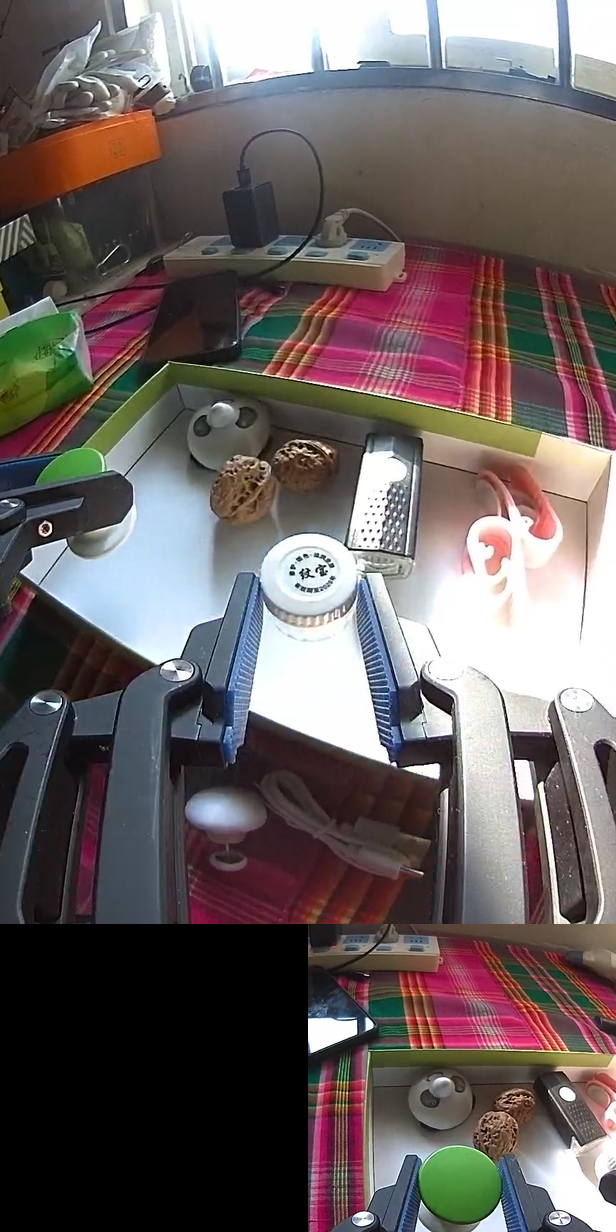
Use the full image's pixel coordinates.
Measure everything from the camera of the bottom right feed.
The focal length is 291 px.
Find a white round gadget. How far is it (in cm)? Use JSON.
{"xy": [441, 1099], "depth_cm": 18.5}
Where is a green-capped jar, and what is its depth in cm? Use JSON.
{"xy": [460, 1184], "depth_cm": 10.6}
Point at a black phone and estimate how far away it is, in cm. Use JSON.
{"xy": [321, 1016], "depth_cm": 24.0}
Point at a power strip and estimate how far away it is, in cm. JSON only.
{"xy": [347, 953], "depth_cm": 30.7}
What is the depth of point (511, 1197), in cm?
9.0
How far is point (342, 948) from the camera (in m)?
0.314
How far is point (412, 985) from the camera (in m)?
0.312
